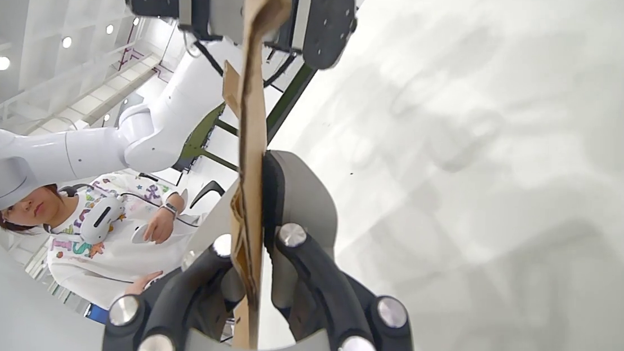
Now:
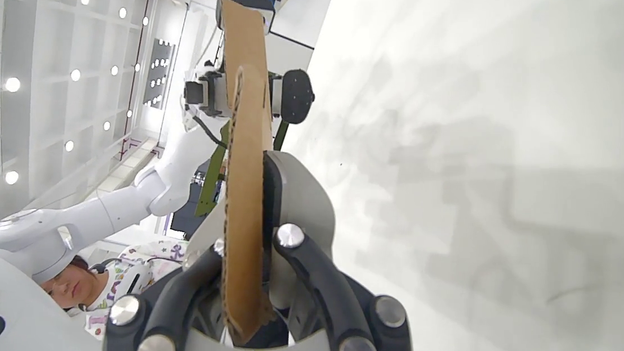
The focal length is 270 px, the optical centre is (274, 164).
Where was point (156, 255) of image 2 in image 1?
[130, 191]
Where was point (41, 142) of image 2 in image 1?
[37, 32]
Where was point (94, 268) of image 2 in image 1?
[64, 190]
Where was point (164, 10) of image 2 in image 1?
out of view
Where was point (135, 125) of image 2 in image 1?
[140, 35]
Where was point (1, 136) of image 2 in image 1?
out of view
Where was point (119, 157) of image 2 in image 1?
[117, 66]
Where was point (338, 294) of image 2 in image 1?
on the gripper
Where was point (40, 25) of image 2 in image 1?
out of view
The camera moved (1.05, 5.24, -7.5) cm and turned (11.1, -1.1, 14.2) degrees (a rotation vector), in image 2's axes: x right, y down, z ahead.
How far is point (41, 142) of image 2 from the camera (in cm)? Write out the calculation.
Match in image 1: (37, 32)
Lens distortion: too large to triangulate
Depth by eye ≈ 437.7 cm
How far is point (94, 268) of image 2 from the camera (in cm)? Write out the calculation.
Match in image 1: (64, 190)
Lens distortion: too large to triangulate
Depth by eye ≈ 90.7 cm
